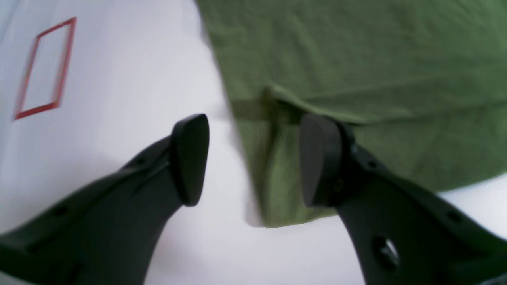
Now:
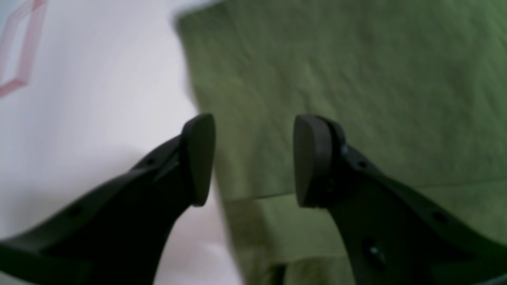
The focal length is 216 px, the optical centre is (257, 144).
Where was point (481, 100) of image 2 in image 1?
[488, 151]
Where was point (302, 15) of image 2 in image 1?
[325, 65]
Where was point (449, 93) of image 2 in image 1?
[460, 143]
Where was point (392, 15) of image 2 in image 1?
[407, 70]
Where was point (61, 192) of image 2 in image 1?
hidden
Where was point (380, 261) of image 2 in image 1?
on the gripper
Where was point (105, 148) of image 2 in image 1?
hidden
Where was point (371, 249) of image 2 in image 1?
on the gripper
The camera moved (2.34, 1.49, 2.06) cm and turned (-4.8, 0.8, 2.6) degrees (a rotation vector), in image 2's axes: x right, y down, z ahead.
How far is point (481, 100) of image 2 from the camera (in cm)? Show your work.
In image 1: (488, 151)
Lens distortion: too large to triangulate
Depth by eye ≈ 15.6 cm
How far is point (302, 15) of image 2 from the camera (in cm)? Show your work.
In image 1: (325, 65)
Lens distortion: small
Corrected for the turn = (325, 65) rotated by (4.8, -0.8, -2.6) degrees = (320, 41)
Shift in y = 41 − 15 = 26 px
Pixels from centre = 41 − 144 = -103 px
Depth = (focal length × move down − pixels from centre × move ahead) ÷ shift = (216 × 1.49 − (-103) × 2.06) ÷ 26 = (321.84 − (-212.18)) ÷ 26 = 534.02 ÷ 26 = 20.5 cm
